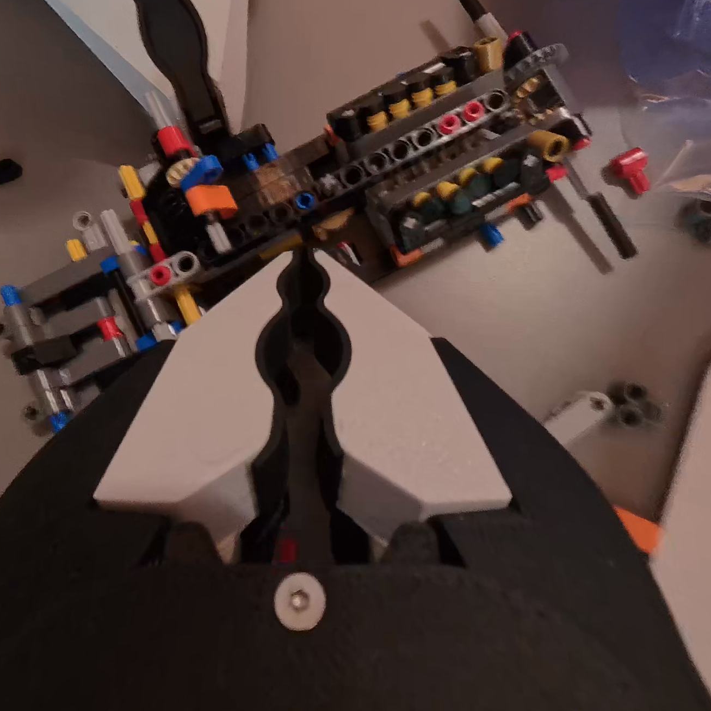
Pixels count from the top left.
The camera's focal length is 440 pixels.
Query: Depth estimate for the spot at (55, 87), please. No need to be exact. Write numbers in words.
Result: One hundred fifty-eight millimetres.
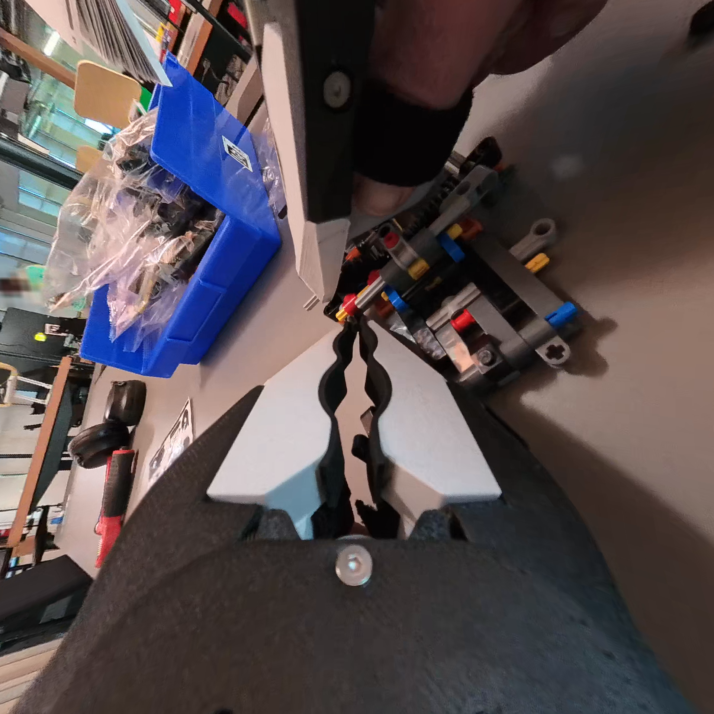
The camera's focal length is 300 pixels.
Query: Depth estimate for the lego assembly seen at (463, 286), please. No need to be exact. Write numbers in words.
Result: One hundred twenty millimetres.
